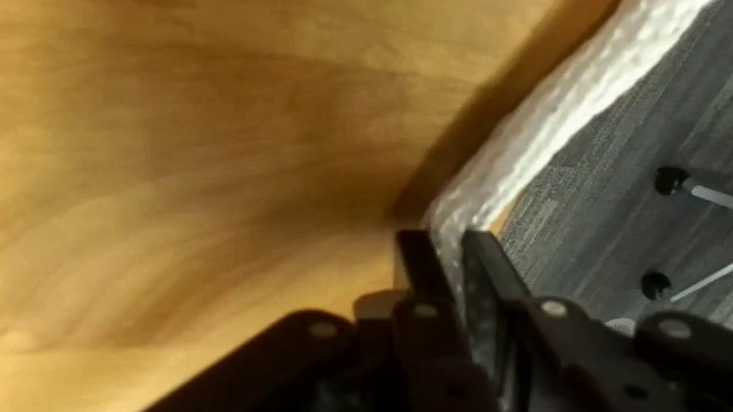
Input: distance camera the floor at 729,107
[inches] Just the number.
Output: 65.5
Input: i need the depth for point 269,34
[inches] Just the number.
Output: 5.2
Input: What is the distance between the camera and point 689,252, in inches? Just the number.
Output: 77.4
